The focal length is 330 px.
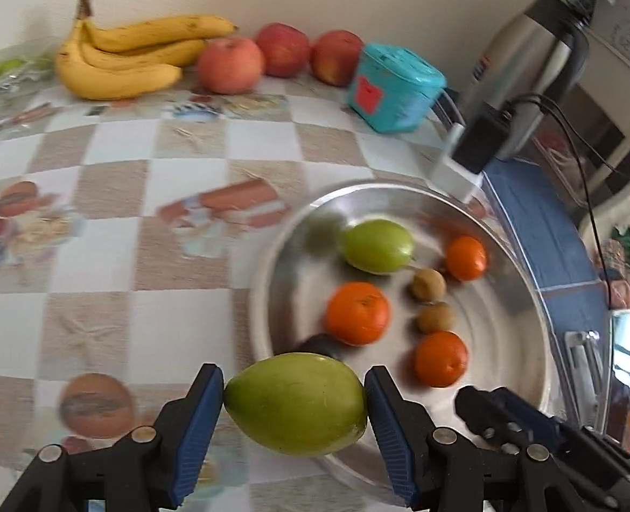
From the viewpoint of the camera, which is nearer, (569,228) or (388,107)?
(388,107)

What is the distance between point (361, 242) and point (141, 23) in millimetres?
361

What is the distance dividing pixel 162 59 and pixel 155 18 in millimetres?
114

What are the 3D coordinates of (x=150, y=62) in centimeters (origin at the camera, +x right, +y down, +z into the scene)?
(-18.1, -22.7, 29.7)

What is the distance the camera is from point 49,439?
0.407 ft

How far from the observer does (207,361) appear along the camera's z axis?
18.1 cm

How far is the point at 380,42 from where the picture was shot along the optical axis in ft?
1.422

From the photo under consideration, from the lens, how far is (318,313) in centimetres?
21.6

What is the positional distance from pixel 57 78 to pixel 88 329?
15.46 inches

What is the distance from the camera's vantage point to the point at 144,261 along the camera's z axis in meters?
0.205

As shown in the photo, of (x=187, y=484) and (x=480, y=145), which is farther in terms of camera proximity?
(x=480, y=145)

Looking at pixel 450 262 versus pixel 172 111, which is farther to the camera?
pixel 172 111

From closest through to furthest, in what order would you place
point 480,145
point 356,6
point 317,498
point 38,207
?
point 317,498, point 38,207, point 480,145, point 356,6

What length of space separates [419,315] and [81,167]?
0.303 m

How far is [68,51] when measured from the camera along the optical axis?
0.249m

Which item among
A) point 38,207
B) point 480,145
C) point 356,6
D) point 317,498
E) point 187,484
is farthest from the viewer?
point 356,6

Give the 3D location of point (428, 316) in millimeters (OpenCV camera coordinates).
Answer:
(79, 40, 215)

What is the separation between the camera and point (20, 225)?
19.0 cm

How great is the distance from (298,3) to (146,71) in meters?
0.236

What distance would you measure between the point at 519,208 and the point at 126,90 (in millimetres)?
478

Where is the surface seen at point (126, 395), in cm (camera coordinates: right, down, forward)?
(-10.8, 7.9, 15.6)

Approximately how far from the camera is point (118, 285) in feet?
0.625

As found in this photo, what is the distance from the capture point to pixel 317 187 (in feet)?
0.908
